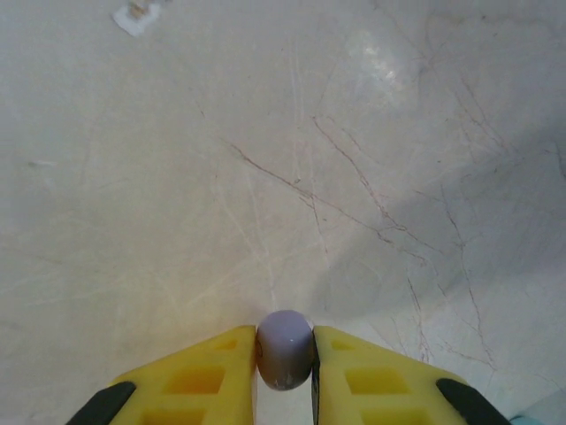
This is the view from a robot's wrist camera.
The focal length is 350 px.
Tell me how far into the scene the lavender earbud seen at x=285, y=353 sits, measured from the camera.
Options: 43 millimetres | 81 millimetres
81 millimetres
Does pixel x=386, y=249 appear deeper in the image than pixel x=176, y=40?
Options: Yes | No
Yes
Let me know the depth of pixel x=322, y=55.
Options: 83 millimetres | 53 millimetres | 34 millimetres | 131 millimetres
83 millimetres
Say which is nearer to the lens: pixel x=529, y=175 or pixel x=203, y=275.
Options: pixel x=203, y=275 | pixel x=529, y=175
pixel x=203, y=275
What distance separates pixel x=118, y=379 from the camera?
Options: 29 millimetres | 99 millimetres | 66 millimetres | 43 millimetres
66 millimetres
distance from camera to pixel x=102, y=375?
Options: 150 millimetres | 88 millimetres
88 millimetres
